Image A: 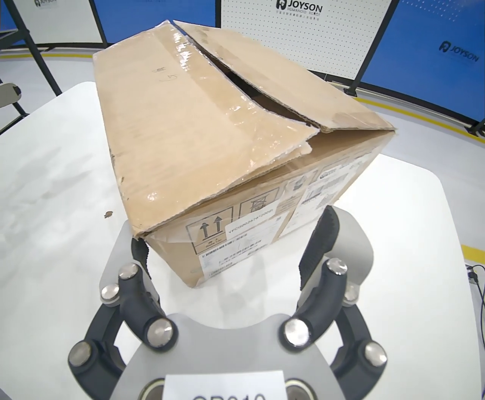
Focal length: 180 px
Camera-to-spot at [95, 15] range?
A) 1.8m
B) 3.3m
A) 1.8m
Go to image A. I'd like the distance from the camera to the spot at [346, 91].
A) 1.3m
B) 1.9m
B) 1.9m
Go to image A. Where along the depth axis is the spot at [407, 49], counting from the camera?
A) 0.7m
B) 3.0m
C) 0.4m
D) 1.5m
D) 1.5m
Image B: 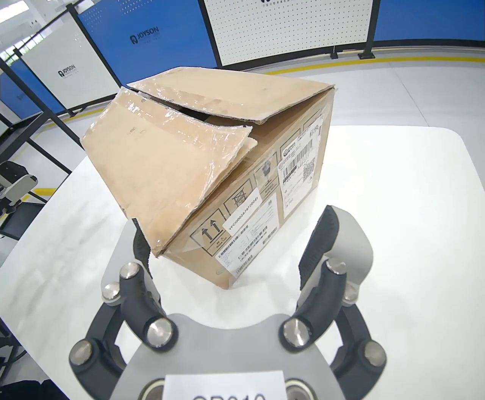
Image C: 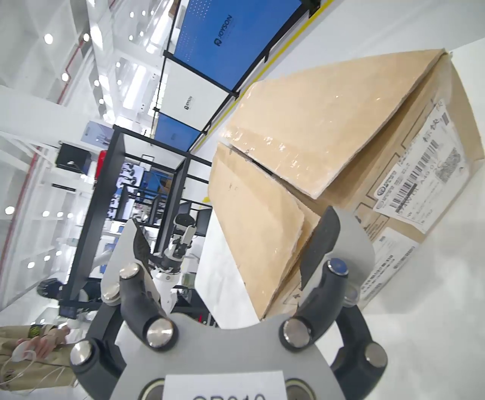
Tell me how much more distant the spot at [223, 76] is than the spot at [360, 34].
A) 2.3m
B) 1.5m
B) 1.5m
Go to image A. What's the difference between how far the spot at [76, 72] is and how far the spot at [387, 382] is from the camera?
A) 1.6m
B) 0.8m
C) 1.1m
A) 1.6m
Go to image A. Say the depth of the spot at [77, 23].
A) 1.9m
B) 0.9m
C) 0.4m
A) 1.9m
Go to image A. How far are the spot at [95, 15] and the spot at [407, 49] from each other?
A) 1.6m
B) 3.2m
B) 3.2m
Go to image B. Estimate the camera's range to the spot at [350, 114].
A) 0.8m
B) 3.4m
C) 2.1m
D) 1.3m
D) 1.3m
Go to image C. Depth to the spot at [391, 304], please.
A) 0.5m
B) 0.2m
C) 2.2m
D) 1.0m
B) 0.2m
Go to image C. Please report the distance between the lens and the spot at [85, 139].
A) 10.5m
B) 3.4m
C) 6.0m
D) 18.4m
B) 3.4m
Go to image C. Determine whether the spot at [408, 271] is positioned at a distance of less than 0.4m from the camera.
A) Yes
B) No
A) Yes
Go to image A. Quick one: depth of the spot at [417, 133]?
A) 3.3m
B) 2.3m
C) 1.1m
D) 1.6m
D) 1.6m
